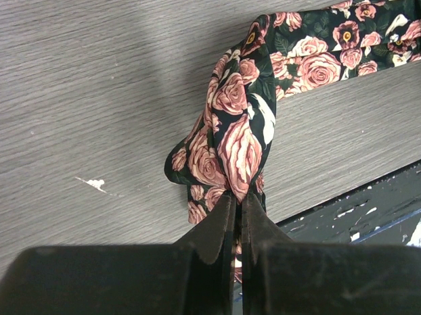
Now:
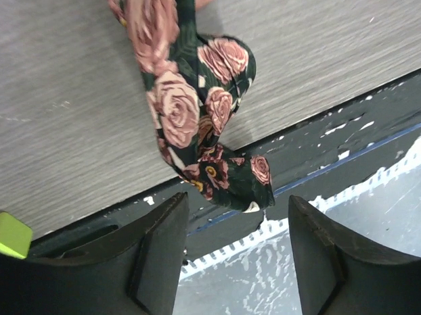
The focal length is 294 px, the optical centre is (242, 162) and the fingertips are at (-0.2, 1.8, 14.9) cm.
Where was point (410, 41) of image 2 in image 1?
[394, 145]
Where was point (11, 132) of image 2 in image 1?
[109, 204]
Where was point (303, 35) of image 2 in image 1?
[315, 141]
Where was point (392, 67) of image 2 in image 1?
[384, 164]
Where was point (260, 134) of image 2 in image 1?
[285, 215]
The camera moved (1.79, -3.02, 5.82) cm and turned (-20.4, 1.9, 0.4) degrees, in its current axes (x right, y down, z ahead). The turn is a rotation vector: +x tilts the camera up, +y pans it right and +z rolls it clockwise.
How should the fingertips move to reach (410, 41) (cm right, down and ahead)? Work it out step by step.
Match in image 1: (394, 145)
Lens distortion: small
Without the rotation = (394, 145) rotated by (20.4, -1.9, -0.4) degrees = (394, 33)
Disparity in x = 394 - 410 = -16 px
Pixels from centre = 394 - 242 = 152 px
Depth = (focal length * move right - pixels from centre * move ahead) / disparity = (294 * 1.79 - 152 * 5.82) / (-16) = (526.26 - 884.64) / (-16) = -358.38 / (-16) = 22.4 cm
Right of the camera: about 13.0 cm
Down from the camera: about -9.4 cm
From the fingertips = (right, down, depth) - fingertips = (13.0, -9.4, 22.4) - (-0.2, 1.8, 14.9) = (13.2, -11.2, 7.5) cm
Between the fingers? no
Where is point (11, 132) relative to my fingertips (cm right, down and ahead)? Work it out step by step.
Match in image 1: (109, 204)
Lens distortion: small
Without the rotation = (109, 204) rotated by (20.4, -1.9, -0.4) degrees = (95, 99)
Disparity in x = 95 - 11 = 84 px
Pixels from centre = 95 - 242 = -147 px
Depth = (focal length * move right - pixels from centre * move ahead) / disparity = (294 * 1.79 - (-147) * 5.82) / 84 = (526.26 - (-855.54)) / 84 = 1381.8 / 84 = 16.4 cm
Right of the camera: about -13.1 cm
Down from the camera: about -1.7 cm
From the fingertips = (right, down, depth) - fingertips = (-13.1, -1.7, 16.4) - (-0.2, 1.8, 14.9) = (-12.9, -3.5, 1.5) cm
Between the fingers? no
